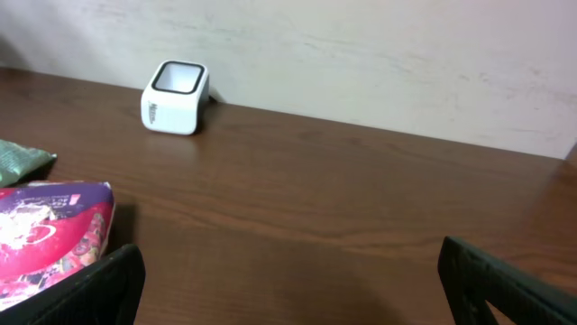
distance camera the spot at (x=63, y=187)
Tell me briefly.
About 26.3 cm.
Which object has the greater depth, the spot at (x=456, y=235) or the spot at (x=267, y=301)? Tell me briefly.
the spot at (x=456, y=235)
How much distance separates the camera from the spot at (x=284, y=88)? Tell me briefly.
Close to 58.9 cm.
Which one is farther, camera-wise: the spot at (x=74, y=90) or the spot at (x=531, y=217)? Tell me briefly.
Looks like the spot at (x=74, y=90).
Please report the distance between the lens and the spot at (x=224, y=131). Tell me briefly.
It's about 51.2 cm away.
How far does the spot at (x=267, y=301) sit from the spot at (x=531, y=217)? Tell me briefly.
It comes to 41.1 cm.
